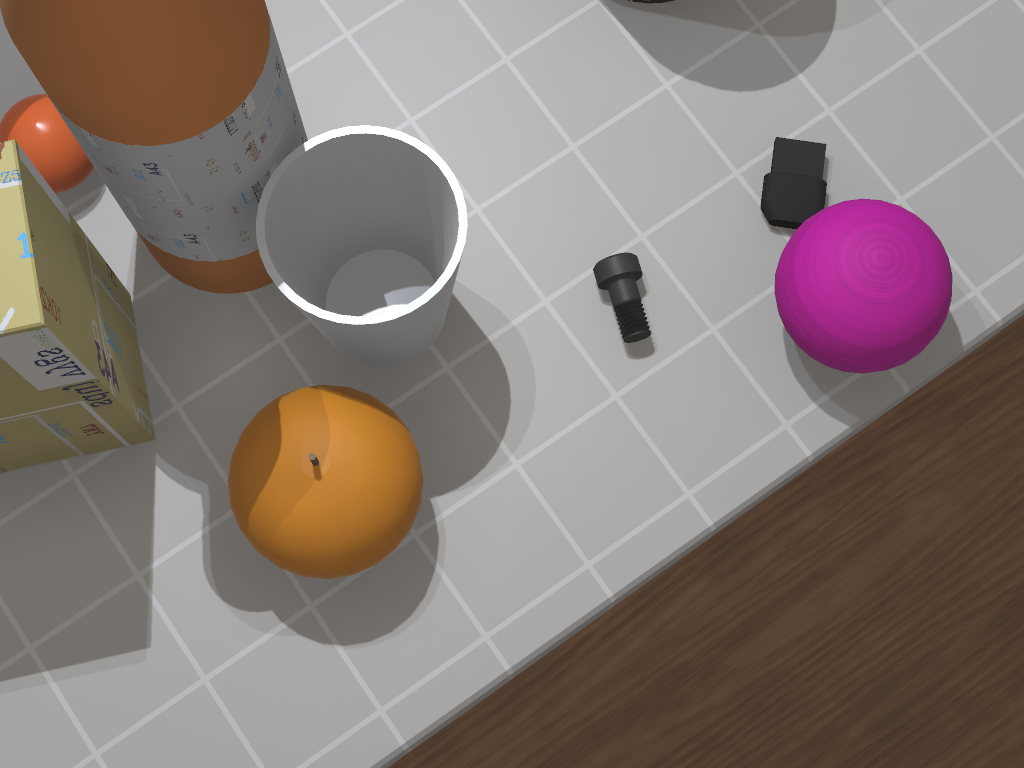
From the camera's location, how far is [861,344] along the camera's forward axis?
0.592m

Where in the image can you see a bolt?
(624, 293)

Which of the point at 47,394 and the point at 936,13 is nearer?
the point at 47,394

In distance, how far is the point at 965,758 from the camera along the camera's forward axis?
1314mm

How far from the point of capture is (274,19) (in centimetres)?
68.2

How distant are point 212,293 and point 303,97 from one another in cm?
9.3

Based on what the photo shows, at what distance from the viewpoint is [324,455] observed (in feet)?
1.856

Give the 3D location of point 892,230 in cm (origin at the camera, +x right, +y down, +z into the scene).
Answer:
(14.0, -5.6, 58.9)

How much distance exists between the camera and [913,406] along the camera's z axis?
4.558 ft

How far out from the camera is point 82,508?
62.8 centimetres

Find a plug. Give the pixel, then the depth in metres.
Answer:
(794,183), 0.651 metres

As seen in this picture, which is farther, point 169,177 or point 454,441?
point 454,441

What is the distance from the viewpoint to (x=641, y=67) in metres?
0.676

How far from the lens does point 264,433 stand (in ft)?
1.884

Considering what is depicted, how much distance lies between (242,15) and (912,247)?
25.9 centimetres

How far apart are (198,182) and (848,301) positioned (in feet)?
0.773

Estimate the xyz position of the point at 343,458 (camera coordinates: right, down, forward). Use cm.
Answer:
(-5.9, 2.6, 56.7)

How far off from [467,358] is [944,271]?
187 millimetres
